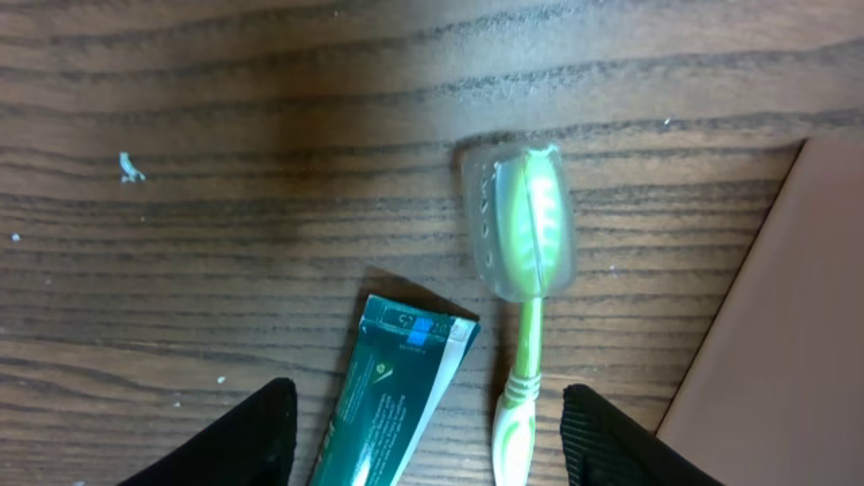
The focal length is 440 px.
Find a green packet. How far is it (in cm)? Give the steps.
Location: (415, 342)
Endpoints: (343, 388), (431, 415)
Size in pixels = sqrt((431 - 343)^2 + (415 - 388)^2) = 92 px
True size ≈ 2.6 cm
Distance from the camera = focal length * true size / size in pixels = 440 * 2.6 / 92 = 12.4 cm
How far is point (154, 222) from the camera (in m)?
0.110
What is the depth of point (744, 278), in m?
0.129
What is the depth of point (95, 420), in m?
0.127
